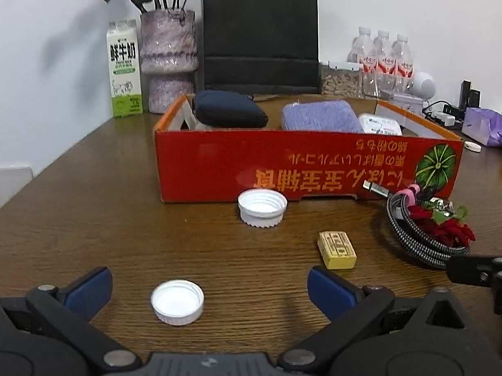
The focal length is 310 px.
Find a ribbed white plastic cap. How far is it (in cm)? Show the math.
Pixel: (177, 302)
Edge pixels: (150, 302), (204, 302)
Span in the image = 204 - 150 = 54 px
Real span: about 3.2 cm
Depth = focal length * real span / span in the image = 310 * 3.2 / 54 = 18.4 cm
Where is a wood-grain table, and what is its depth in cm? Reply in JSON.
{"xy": [89, 214], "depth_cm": 28.9}
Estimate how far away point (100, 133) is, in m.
0.577
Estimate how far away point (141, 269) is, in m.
0.214
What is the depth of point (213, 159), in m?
0.274
